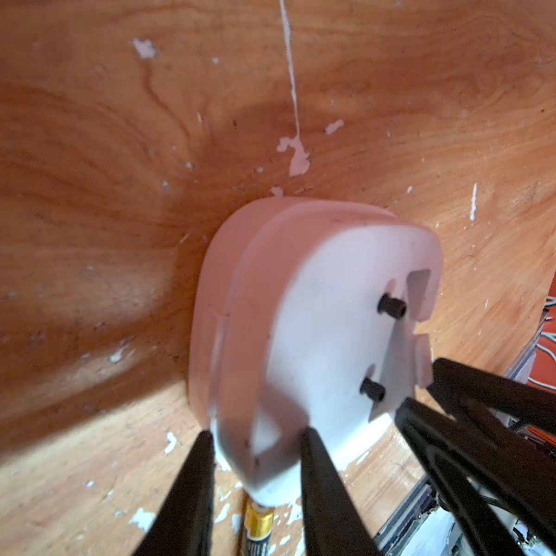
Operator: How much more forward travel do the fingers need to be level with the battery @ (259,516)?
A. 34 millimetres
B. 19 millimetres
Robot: B
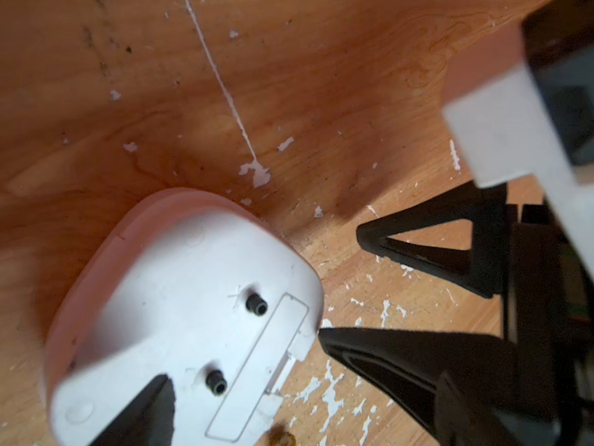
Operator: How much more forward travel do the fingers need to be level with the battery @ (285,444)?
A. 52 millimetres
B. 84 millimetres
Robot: A
